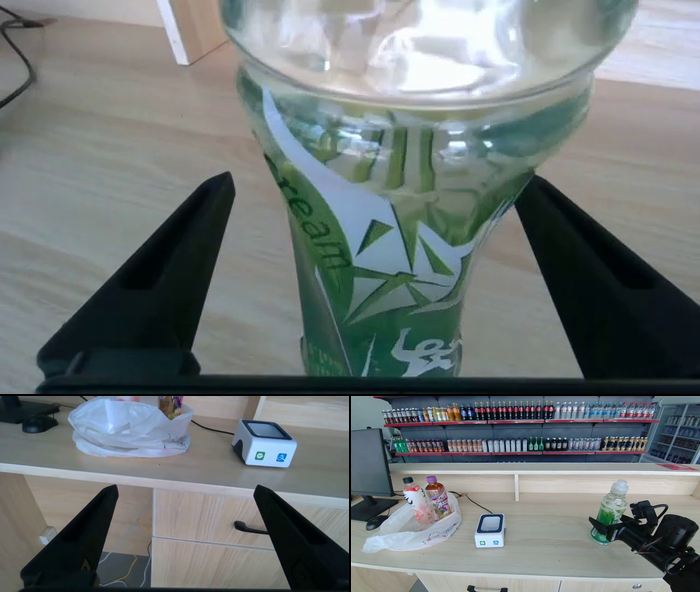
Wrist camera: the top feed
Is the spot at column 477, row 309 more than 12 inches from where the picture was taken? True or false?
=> False
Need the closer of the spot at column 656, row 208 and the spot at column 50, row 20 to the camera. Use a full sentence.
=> Between the spot at column 50, row 20 and the spot at column 656, row 208, the nearer to the camera turns out to be the spot at column 656, row 208.
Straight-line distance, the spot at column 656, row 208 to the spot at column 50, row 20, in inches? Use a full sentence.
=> A string stretched from the spot at column 656, row 208 to the spot at column 50, row 20 would measure 32.9 inches.
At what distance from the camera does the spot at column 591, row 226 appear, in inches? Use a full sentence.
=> The depth at the spot at column 591, row 226 is 3.5 inches.
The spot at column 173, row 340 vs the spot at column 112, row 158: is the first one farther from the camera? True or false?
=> False
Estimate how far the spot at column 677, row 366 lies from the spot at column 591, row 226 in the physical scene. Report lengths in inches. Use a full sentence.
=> The distance from the spot at column 591, row 226 to the spot at column 677, row 366 is 1.4 inches.
